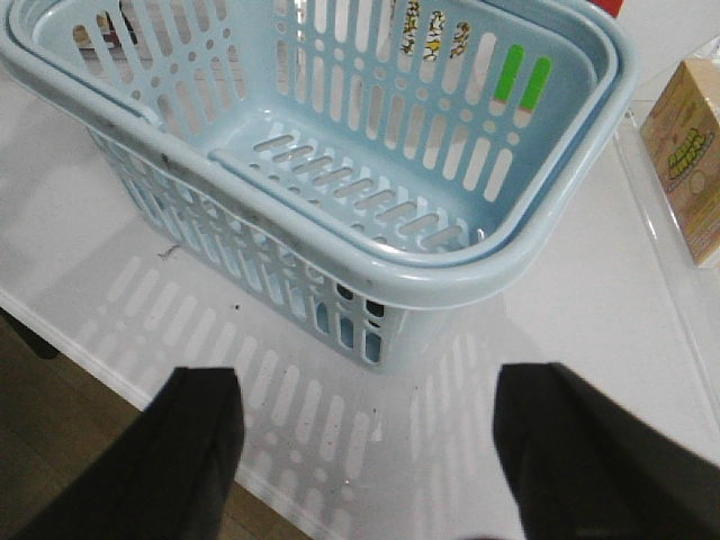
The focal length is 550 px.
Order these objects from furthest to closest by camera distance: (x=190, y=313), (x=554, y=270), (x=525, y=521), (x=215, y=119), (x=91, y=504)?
(x=215, y=119), (x=554, y=270), (x=190, y=313), (x=525, y=521), (x=91, y=504)

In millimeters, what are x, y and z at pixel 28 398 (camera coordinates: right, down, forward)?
(-691, 299, 1178)

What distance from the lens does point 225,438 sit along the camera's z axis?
98 mm

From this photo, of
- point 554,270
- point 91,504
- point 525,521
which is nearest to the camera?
point 91,504

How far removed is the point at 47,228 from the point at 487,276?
37.4 centimetres

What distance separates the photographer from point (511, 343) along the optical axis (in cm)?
40.6

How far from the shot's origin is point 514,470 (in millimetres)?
99

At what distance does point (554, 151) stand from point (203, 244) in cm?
24.2

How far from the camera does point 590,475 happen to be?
8.1 centimetres

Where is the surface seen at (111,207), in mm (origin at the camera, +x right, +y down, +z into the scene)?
(-201, -40, 458)

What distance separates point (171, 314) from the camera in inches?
16.02

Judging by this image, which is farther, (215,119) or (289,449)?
(215,119)

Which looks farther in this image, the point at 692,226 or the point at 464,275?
the point at 692,226

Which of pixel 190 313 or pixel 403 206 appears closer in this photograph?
pixel 190 313

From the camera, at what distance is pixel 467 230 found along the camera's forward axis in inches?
17.82

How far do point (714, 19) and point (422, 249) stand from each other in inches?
19.50

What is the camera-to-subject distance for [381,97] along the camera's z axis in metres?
0.451

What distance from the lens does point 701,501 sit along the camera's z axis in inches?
2.64

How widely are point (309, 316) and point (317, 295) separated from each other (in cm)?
4.7

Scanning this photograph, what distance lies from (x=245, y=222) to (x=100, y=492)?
0.179 meters

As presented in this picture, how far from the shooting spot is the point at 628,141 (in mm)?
525

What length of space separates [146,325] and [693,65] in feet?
1.564

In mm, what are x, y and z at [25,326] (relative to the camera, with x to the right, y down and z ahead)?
(-235, 50, 397)
